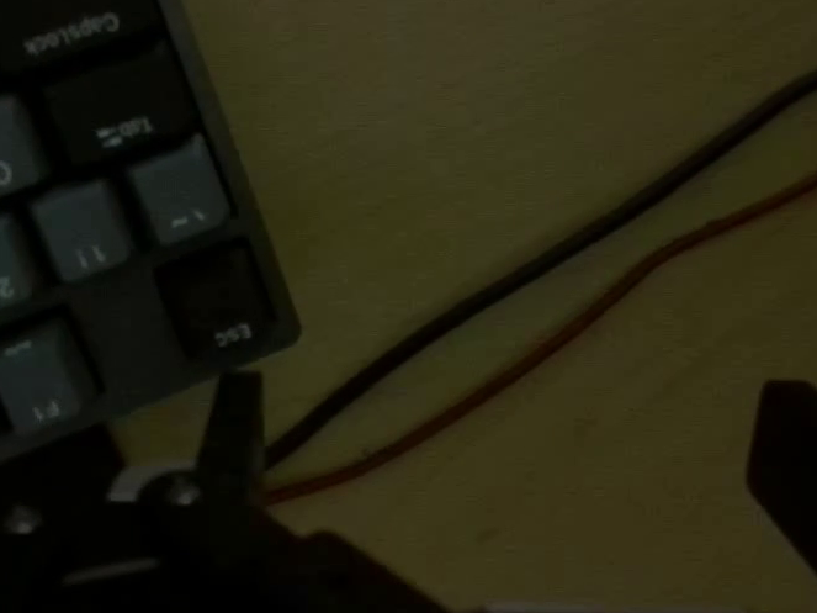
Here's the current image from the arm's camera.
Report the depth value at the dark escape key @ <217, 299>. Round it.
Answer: I'd say 0.19 meters.
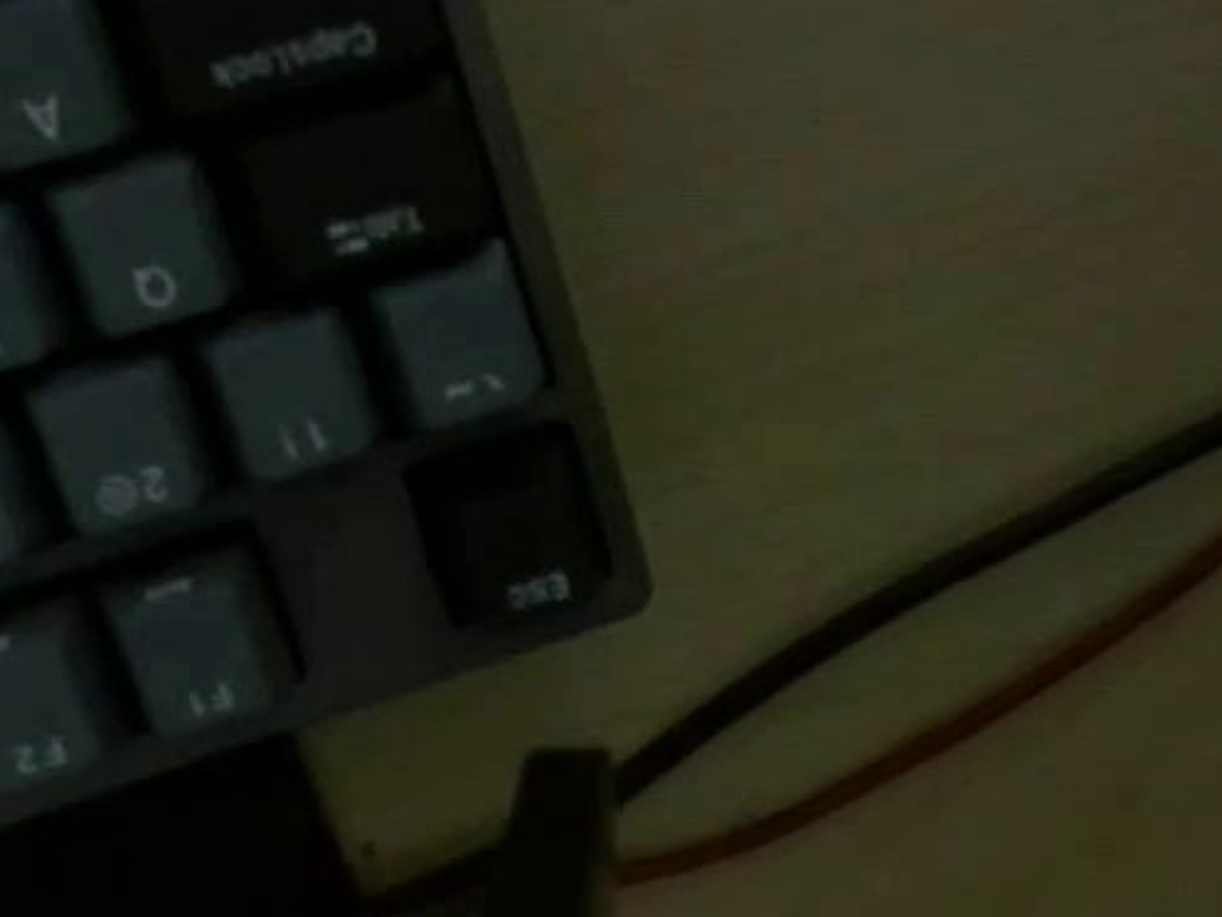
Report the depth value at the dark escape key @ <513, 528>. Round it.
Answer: I'd say 0.21 meters.
